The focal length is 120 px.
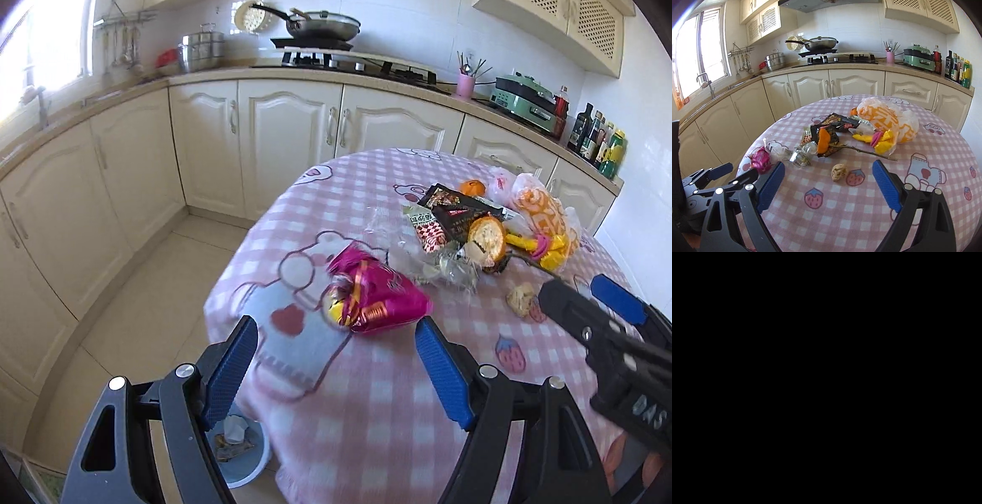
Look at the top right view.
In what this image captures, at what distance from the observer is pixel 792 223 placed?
112 mm

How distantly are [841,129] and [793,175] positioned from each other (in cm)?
14.0

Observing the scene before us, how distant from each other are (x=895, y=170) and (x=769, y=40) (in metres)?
2.121

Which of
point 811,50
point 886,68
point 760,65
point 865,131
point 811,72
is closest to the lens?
point 865,131

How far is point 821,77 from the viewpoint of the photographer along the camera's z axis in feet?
2.844

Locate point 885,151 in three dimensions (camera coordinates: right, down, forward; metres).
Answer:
(0.095, 0.037, 0.180)

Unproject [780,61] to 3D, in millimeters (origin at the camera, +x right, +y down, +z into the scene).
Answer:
(-646, -911, 1307)

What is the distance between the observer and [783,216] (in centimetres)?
11.9

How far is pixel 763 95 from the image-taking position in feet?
3.895

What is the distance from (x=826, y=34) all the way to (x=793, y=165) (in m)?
1.473

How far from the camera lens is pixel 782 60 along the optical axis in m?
1.337

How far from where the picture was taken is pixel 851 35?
39.12 inches

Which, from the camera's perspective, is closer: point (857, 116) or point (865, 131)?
point (865, 131)

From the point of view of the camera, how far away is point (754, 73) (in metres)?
1.461

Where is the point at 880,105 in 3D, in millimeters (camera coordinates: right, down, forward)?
(94, -43, 198)

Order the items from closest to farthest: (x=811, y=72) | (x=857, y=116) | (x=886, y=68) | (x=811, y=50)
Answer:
(x=857, y=116) < (x=886, y=68) < (x=811, y=72) < (x=811, y=50)

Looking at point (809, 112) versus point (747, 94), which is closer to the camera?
point (809, 112)

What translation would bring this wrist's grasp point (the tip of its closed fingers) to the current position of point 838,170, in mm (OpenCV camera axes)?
(13, 22, 35)

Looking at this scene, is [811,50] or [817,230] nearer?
[817,230]

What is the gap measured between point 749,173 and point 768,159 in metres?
0.051

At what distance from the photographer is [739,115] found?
0.953m

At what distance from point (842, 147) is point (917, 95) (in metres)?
0.773

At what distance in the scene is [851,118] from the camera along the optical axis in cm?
28.3

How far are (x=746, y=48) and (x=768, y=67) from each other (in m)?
0.582

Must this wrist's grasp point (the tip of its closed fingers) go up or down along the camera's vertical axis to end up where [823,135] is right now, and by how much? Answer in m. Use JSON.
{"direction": "up", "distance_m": 0.028}

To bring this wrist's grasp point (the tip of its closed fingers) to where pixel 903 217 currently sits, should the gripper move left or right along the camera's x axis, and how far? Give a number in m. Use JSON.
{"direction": "right", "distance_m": 0.038}

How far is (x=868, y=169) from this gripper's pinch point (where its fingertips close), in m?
0.080
